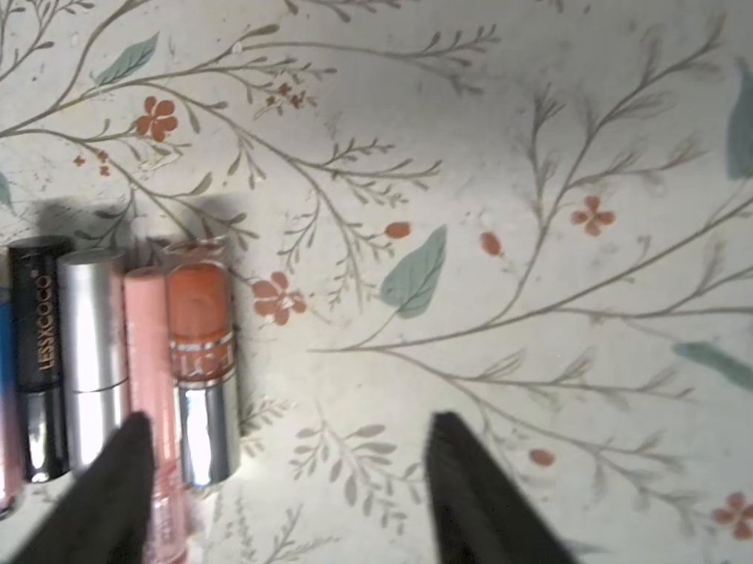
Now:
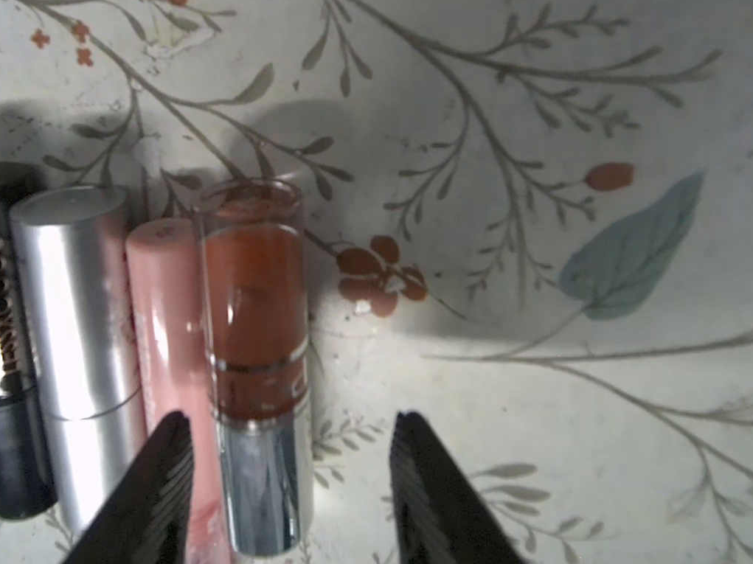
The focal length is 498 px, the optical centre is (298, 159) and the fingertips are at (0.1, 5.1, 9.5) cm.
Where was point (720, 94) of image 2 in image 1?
[446, 182]
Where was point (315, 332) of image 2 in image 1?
[241, 337]
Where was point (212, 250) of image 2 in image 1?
[175, 277]
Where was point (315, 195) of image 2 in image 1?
[237, 248]
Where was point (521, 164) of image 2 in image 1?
[350, 224]
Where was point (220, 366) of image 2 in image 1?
[178, 349]
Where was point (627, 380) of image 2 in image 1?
[428, 358]
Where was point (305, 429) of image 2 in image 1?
[230, 396]
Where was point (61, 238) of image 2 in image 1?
[88, 272]
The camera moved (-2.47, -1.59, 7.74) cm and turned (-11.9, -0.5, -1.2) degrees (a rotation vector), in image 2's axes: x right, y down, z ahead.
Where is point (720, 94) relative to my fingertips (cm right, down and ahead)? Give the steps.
Same point in image 1: (446, 182)
Lens distortion: small
Without the rotation = (446, 182) rotated by (11.9, 0.5, 1.2) degrees = (453, 81)
Parallax in x = 453 - 720 = -267 px
Pixels from centre = 453 - 298 = 155 px
Depth = (focal length * move right - pixels from centre * move ahead) / parallax = (498 * (-2.47) - 155 * 7.74) / (-267) = (-1230.06 - 1199.7) / (-267) = -2429.76 / (-267) = 9.1 cm
Right of the camera = (x - centre x) * depth / focal length = (720 - 298) * 9.1 / 498 = 7.7 cm
Down from the camera = (y - centre y) * depth / focal length = (94 - 159) * 9.1 / 498 = -1.2 cm
From the fingertips = (right, down, depth) - fingertips = (7.7, -1.2, 9.1) - (0.1, 5.1, 9.5) = (7.6, -6.3, -0.4) cm
Between the fingers? no
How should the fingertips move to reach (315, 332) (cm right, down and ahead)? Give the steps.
Same point in image 1: (241, 337)
Lens distortion: small, but non-square pixels can throw off triangulation
Estimated depth ≈ 11.8 cm
Right of the camera ≈ 0.4 cm
Down from the camera ≈ 3.8 cm
From the fingertips = (right, down, depth) - fingertips = (0.4, 3.8, 11.8) - (0.1, 5.1, 9.5) = (0.3, -1.3, 2.3) cm
Between the fingers? no
